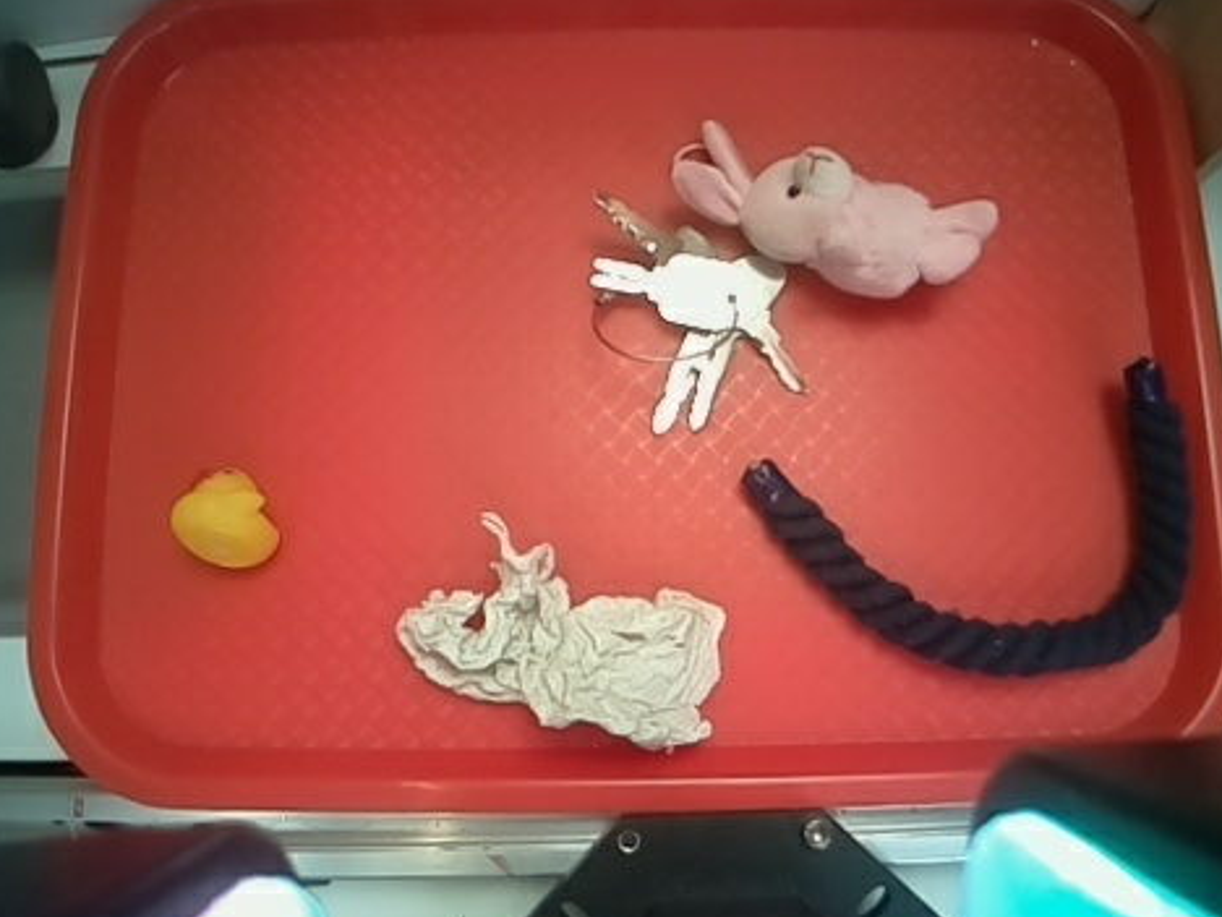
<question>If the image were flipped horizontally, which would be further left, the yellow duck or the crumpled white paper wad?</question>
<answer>the crumpled white paper wad</answer>
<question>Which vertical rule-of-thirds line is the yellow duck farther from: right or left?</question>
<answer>right</answer>
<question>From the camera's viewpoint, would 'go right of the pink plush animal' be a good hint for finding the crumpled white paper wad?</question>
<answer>no</answer>
